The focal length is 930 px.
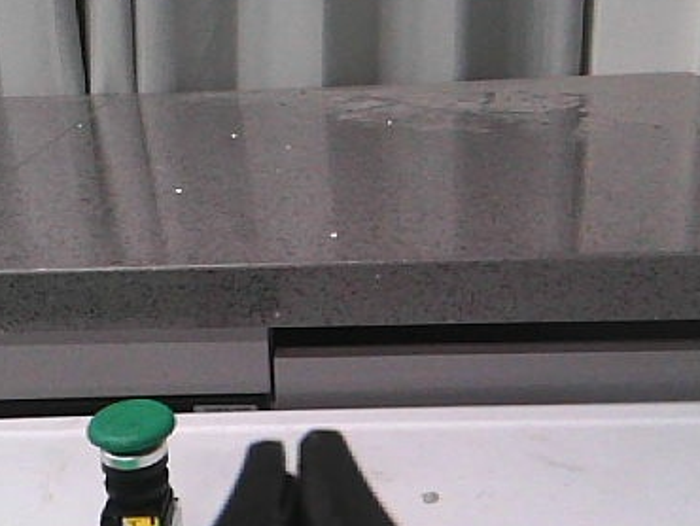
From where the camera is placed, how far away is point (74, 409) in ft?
1.879

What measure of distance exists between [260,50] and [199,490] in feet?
2.512

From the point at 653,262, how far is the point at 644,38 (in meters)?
0.676

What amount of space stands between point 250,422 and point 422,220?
16.9 cm

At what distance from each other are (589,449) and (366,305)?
0.146 metres

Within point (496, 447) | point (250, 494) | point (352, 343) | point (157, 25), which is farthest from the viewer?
point (157, 25)

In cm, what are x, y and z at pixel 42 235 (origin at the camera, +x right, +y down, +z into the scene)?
(-19.7, -1.8, 58.6)

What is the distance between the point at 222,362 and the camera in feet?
1.864

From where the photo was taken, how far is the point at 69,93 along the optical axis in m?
1.123

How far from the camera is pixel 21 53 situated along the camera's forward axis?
1112mm

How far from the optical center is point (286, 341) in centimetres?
58.2

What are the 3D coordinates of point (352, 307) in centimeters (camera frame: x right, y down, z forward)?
(0.2, 2.6, 53.8)

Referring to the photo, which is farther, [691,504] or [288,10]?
[288,10]

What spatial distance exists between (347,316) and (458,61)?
0.670 m

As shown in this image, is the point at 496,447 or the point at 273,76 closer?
the point at 496,447

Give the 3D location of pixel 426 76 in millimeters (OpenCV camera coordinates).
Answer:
(94, -231, 1160)

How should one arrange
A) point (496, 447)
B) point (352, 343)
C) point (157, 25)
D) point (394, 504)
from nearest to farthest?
point (394, 504) → point (496, 447) → point (352, 343) → point (157, 25)

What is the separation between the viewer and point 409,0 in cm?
114.0

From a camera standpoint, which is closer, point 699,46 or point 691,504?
point 691,504

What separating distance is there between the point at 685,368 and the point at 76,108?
72.7cm

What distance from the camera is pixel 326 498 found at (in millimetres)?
95

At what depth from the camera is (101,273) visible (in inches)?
20.65

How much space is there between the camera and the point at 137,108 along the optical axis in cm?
102.5
